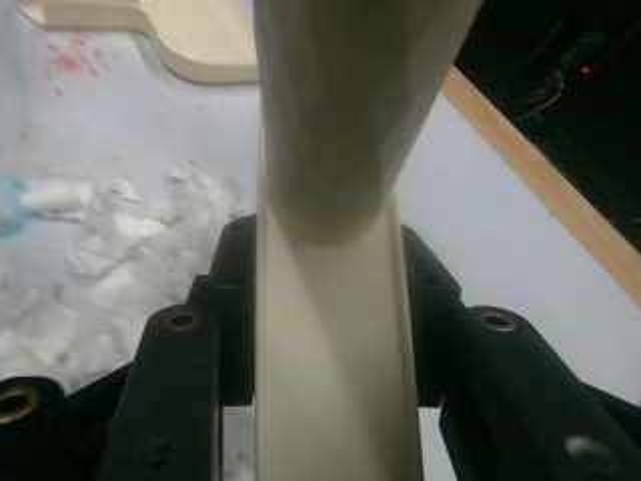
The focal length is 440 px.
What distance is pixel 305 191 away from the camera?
0.265 feet

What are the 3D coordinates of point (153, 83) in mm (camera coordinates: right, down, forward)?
(-120, -113, 302)

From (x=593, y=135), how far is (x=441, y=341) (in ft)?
6.194

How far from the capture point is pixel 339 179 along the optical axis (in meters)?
0.076

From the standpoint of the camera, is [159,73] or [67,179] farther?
[159,73]

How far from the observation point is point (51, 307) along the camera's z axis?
0.612 ft

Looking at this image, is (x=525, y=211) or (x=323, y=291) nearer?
(x=323, y=291)

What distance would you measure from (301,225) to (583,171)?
1.883m

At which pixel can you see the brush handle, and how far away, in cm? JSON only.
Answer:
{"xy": [335, 249], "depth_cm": 8.7}

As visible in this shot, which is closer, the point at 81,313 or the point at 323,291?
the point at 323,291

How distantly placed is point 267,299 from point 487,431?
4.0 centimetres

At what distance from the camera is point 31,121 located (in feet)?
0.799

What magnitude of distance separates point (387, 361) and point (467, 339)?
0.013 m

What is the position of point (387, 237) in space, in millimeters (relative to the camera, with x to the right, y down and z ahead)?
(13, -1, 89)

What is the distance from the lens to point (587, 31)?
1.549 metres

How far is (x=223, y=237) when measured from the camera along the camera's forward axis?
0.098m

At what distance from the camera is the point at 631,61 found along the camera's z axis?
5.108 feet

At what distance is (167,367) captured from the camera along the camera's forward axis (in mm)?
60
